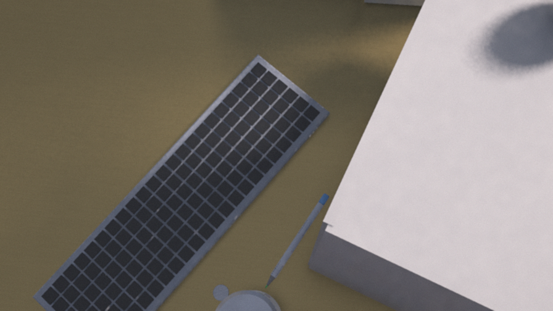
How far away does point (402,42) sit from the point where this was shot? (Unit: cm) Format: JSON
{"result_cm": 80.3}

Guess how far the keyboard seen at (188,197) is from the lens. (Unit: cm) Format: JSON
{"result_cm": 75.0}

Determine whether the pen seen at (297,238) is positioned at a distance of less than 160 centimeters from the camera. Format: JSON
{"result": true}

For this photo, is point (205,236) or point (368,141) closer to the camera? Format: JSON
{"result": "point (368,141)"}

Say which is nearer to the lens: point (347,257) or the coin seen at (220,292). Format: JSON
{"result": "point (347,257)"}

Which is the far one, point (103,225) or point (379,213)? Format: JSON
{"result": "point (103,225)"}

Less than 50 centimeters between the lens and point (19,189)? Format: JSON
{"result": false}

